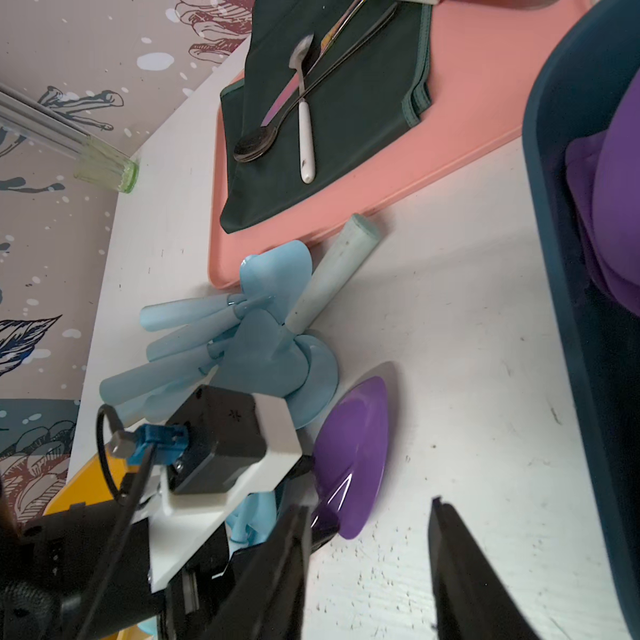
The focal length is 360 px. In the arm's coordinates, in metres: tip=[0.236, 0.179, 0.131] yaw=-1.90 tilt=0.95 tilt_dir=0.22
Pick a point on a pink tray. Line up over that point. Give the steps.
Pink tray: at (492, 45)
Spot straight below the gripper: (506, 479)
Error right in the picture ≈ 0.024 m, after correcting for the viewing angle (in raw pixels, the point is left of the landing spot)
Error up in the picture ≈ 0.259 m
Picture right, in the arm's axes = (cos(yaw), sin(yaw)) = (cos(-1.90), sin(-1.90)) = (-0.323, -0.946)
Picture up, in the arm's axes = (-sin(yaw), cos(yaw)) = (0.946, -0.323)
Move = error right × picture right + error up × picture up = 0.024 × (-0.323, -0.946) + 0.259 × (0.946, -0.323) = (0.237, -0.106) m
Target = tip + move = (0.236, 0.179) + (0.237, -0.106) = (0.473, 0.073) m
Length of the move = √(0.237² + (-0.106)²) = 0.260 m
Already lined up (within 0.02 m)? 0.260 ≥ 0.02, so no
